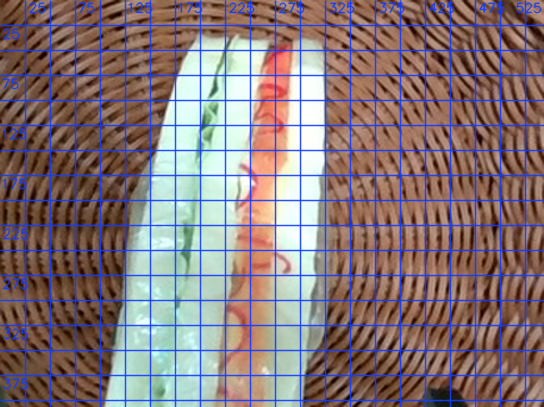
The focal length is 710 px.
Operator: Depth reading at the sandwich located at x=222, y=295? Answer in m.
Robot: 0.185 m
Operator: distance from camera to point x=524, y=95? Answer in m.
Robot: 0.242 m
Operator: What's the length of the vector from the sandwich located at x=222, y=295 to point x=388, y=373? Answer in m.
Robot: 0.122 m
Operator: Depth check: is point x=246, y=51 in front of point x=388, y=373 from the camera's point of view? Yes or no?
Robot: yes
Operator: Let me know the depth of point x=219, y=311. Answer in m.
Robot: 0.183 m
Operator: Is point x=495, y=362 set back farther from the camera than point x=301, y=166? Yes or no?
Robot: yes
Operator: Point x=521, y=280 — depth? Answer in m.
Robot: 0.267 m
